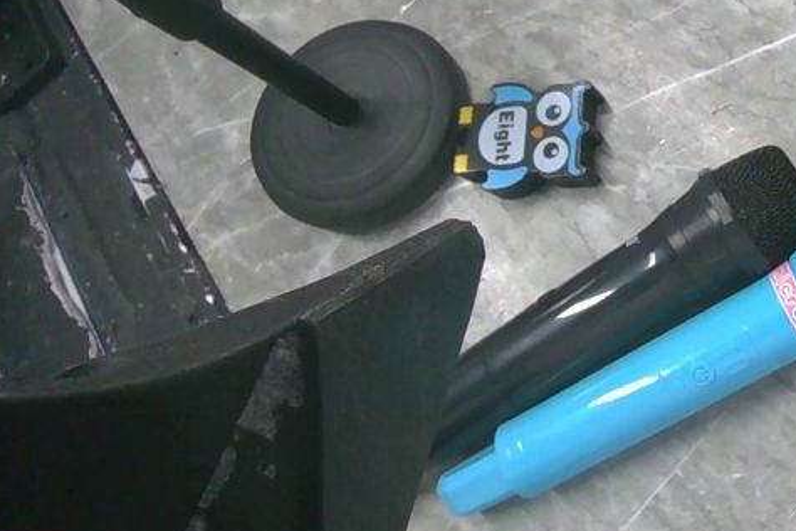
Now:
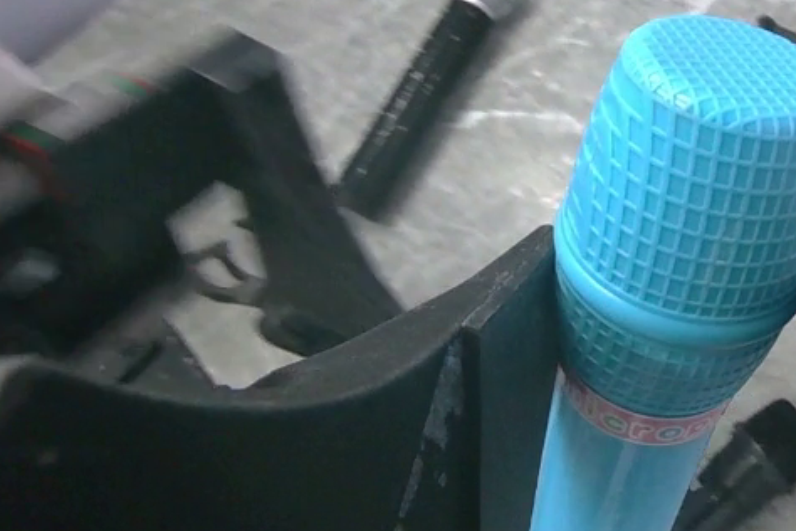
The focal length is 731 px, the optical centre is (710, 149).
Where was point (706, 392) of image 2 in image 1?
moved
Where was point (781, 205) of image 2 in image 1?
moved
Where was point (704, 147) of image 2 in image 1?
moved
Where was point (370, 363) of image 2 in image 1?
on the gripper
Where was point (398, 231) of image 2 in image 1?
out of view
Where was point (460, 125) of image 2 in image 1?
out of view
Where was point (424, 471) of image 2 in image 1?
on the gripper
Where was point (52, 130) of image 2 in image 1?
out of view
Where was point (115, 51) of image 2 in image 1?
out of view
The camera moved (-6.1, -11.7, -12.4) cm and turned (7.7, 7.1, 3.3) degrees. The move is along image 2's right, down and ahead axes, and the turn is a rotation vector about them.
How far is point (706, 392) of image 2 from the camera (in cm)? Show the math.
Same point in image 1: it moved, so can't triangulate
Depth ≈ 12.7 cm
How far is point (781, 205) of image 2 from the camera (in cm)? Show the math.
Same point in image 1: it moved, so can't triangulate
Depth ≈ 10.9 cm
